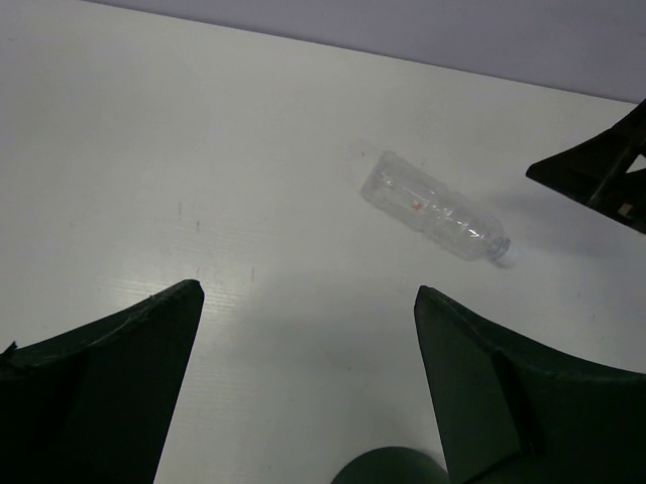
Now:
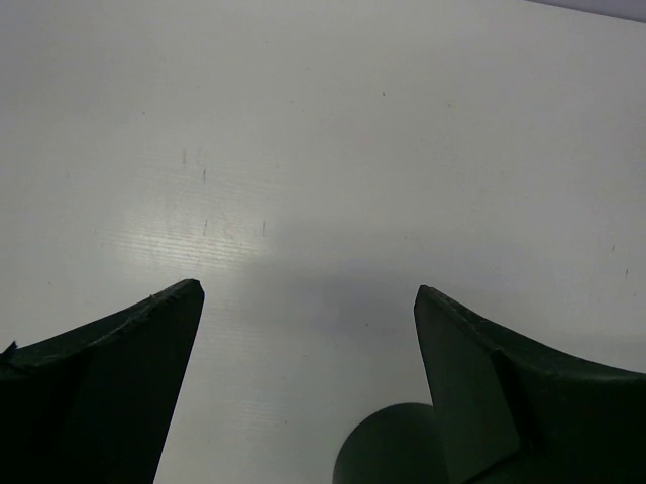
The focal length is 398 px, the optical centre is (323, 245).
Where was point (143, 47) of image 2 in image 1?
[148, 112]
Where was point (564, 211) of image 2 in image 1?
[532, 259]
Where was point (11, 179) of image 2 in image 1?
[17, 228]
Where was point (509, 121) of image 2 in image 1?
[477, 178]
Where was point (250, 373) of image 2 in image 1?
[236, 416]
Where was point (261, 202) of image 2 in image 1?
[250, 250]
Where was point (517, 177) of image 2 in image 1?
[486, 228]
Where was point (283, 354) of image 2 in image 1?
[268, 397]
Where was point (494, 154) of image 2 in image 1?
[464, 207]
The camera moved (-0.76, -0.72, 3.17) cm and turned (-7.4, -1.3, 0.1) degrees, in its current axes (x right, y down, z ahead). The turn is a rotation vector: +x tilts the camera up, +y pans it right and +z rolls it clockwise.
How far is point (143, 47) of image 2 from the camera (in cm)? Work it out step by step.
In image 1: (148, 112)
Lens distortion: small
With the camera's turn undone = (148, 112) rotated by (7.4, 1.3, -0.1) degrees = (149, 54)
Disparity in y = 54 - 47 = 7 px, too small to triangulate
Depth by eye: about 42.6 cm
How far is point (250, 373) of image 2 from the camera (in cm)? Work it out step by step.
In image 1: (236, 416)
Lens distortion: small
With the camera's turn undone = (236, 416) rotated by (7.4, 1.3, -0.1) degrees = (249, 358)
Disparity in y = 358 - 373 = -15 px
Pixels from centre = 358 - 245 = 113 px
Depth = (focal length * move down - pixels from centre * move ahead) / disparity = (398 * (-0.72) - 113 * 3.17) / (-15) = (-286.56 - 358.21) / (-15) = -644.77 / (-15) = 43.0 cm
